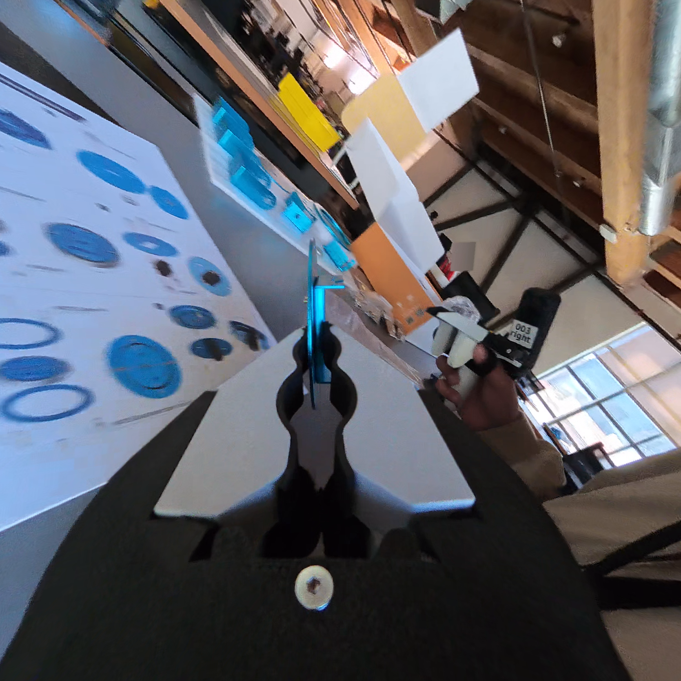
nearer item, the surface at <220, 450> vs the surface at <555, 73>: The surface at <220, 450>.
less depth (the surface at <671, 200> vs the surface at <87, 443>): The surface at <87, 443>.
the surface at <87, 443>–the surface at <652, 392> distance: 691.8 cm.
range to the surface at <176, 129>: 40.2 cm.
